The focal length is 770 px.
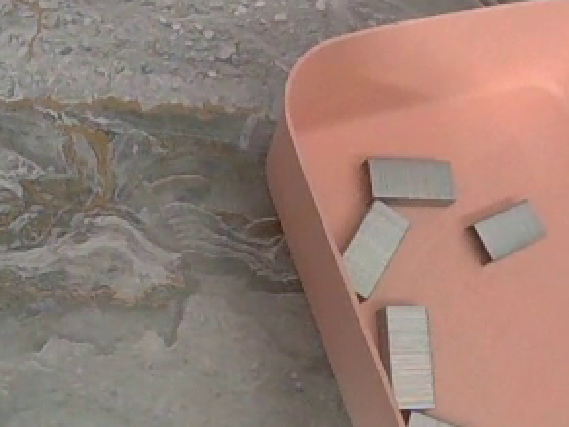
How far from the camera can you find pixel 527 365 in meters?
0.220

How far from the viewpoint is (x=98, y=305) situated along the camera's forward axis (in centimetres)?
19.5

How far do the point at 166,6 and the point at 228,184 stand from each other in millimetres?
59

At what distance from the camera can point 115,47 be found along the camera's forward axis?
0.716 ft

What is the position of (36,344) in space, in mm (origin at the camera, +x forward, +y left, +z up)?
(188, 59, -31)

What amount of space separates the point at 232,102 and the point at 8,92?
61 mm

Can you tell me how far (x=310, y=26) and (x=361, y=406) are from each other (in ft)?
0.388

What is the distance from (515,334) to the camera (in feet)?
0.730

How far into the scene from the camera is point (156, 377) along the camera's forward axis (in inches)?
7.62

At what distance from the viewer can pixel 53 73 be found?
0.691 feet

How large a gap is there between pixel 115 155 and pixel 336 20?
0.085 metres

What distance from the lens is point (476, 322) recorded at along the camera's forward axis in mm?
220

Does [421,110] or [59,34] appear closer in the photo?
[59,34]

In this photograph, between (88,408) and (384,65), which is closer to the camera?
(88,408)

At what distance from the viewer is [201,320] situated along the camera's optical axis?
201 millimetres

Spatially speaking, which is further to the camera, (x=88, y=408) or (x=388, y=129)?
(x=388, y=129)

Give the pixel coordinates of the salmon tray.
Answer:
[341, 262]

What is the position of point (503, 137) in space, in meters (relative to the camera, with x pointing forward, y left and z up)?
(0.244, -0.071, 0.025)
